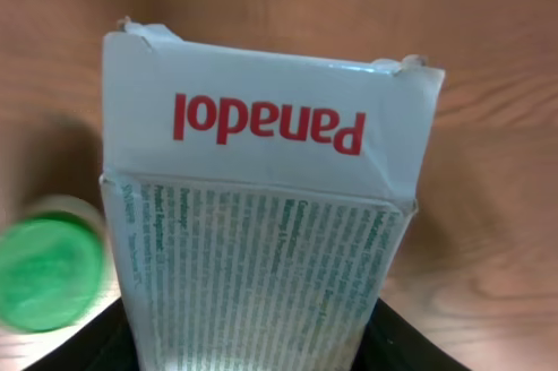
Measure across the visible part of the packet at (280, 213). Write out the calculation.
True size ≈ 5.3 cm
Edge pixels: (102, 190), (404, 229)
Apparent size = sqrt((404 - 102)^2 + (229 - 190)^2) = 305 px
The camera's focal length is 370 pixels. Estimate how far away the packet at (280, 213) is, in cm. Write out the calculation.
Depth = focal length * true size / apparent size = 370 * 5.3 / 305 = 6.4 cm
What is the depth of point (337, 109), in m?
0.059
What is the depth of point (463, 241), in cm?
42.4
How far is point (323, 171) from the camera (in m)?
0.062
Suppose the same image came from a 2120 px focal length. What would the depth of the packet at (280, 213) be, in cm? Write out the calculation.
Depth = focal length * true size / apparent size = 2120 * 5.3 / 305 = 36.8 cm
